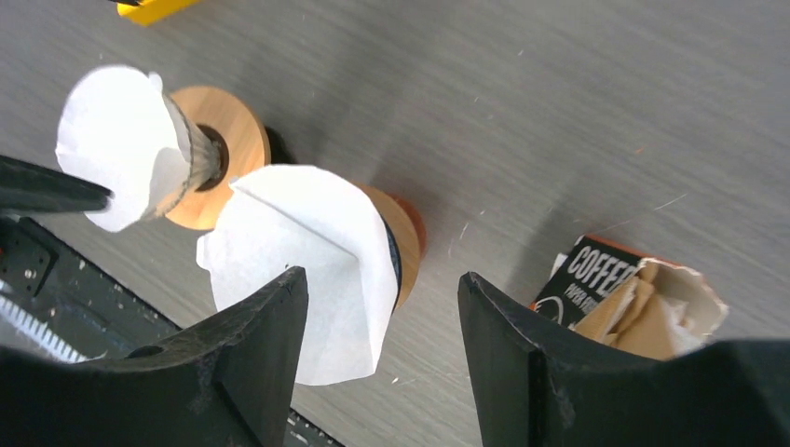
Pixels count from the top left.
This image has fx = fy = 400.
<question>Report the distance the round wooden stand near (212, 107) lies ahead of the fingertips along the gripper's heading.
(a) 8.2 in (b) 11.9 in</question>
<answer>a</answer>
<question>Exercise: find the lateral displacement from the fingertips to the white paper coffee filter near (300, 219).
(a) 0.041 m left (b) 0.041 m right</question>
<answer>a</answer>
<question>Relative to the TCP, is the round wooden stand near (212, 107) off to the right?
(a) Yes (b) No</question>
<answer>b</answer>
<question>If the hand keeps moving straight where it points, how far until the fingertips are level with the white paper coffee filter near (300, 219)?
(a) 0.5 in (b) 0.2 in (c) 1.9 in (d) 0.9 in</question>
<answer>c</answer>
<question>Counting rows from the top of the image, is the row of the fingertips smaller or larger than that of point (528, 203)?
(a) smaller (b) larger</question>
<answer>b</answer>
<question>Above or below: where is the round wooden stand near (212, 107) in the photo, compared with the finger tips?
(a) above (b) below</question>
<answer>a</answer>
